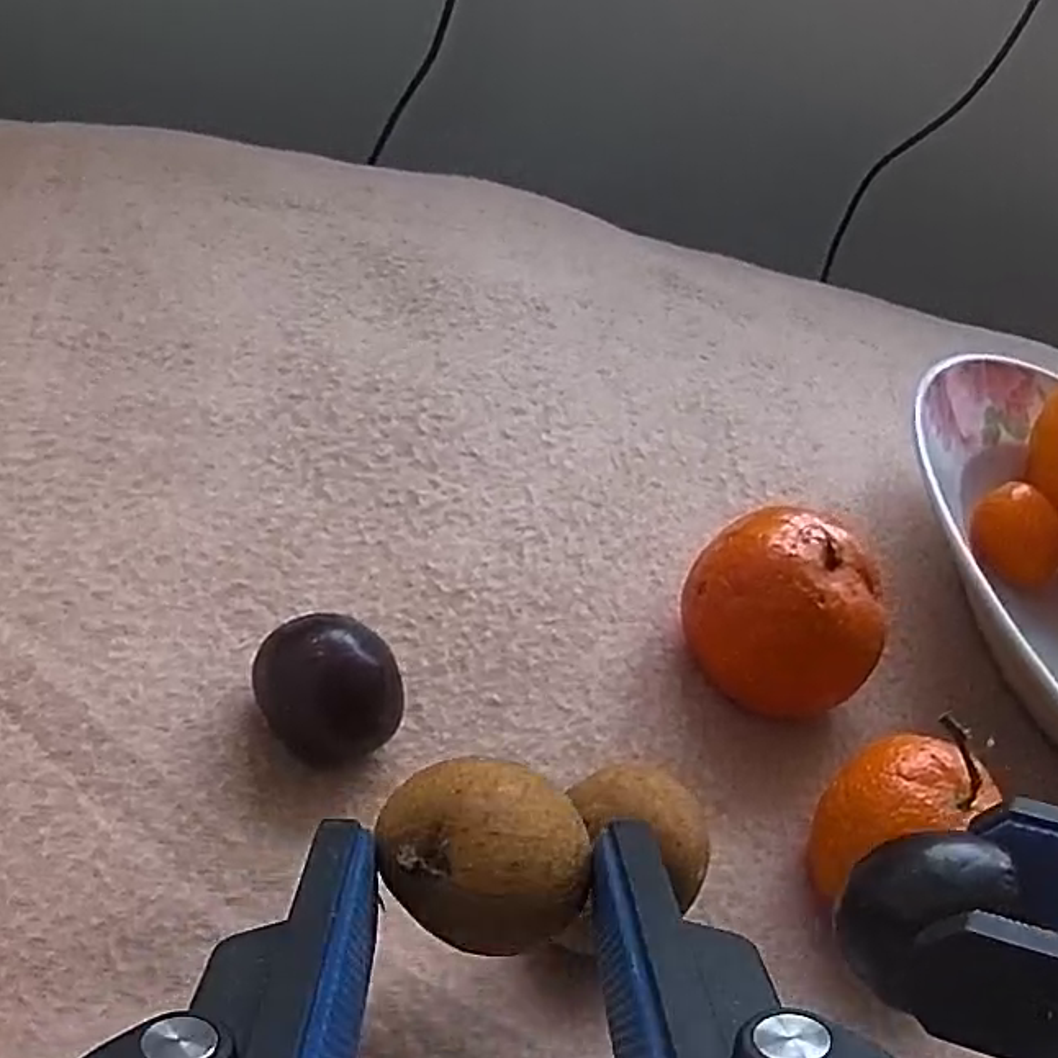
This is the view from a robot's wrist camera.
Sorting the brown fruit located at (482, 850) and the dark plum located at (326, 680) by pixel row counted from the top, smallest first, which ends up first in the list: the brown fruit located at (482, 850) or the dark plum?
The dark plum.
If I push the dark plum from its left side, will it move toward the centre or away from the centre of the photo?
Toward the centre.
If you counted objects on each side of the photo's vertical midline, which side's count, left or right, would leave out the dark plum?
Right.
